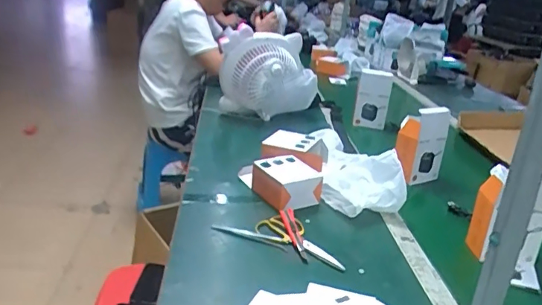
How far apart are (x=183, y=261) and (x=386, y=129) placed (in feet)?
2.714

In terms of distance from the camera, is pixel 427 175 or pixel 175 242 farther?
pixel 427 175

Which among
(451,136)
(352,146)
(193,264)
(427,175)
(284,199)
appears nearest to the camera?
(193,264)

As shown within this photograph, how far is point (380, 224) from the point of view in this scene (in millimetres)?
885

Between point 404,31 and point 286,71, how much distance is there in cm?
101.2

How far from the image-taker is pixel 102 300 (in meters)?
1.005

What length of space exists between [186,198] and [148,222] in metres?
0.801

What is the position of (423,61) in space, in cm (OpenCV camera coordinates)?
(61.2, -36.7, 191.2)

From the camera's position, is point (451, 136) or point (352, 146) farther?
point (451, 136)

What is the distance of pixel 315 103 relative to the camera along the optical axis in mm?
1424

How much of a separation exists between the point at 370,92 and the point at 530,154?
2.765ft

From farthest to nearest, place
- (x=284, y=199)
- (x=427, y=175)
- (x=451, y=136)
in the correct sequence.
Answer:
(x=451, y=136)
(x=427, y=175)
(x=284, y=199)

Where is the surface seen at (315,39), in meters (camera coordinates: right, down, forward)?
(0.215, -0.546, 2.301)

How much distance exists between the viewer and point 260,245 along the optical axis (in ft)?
2.512

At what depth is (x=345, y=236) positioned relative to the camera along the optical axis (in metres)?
0.857

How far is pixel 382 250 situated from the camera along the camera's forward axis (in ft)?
2.643

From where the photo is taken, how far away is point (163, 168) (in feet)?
6.640

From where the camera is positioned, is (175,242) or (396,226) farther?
(396,226)

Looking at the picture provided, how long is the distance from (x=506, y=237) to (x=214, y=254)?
16.29 inches

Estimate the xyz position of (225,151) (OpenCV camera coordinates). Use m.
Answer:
(-0.111, -0.003, 1.148)

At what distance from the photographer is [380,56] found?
2115 millimetres

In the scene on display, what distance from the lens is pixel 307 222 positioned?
34.08 inches

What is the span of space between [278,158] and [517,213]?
49.3 cm
